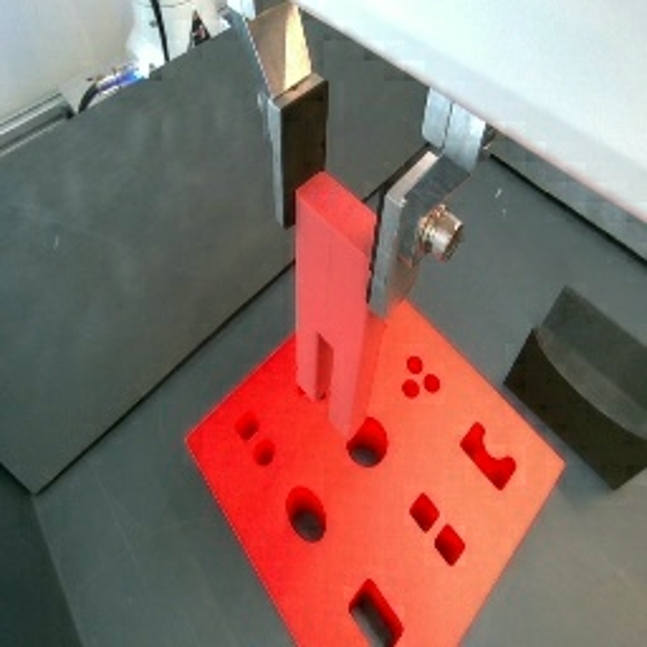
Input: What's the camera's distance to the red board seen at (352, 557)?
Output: 29.7 centimeters.
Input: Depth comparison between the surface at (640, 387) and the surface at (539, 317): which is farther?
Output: The surface at (539, 317).
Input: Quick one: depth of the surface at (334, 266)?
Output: 15.0 centimeters.
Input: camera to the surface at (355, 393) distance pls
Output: 18.3 centimeters.
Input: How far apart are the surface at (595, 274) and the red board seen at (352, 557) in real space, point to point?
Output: 40.6 centimeters.
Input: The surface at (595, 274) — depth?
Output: 48.1 centimeters.
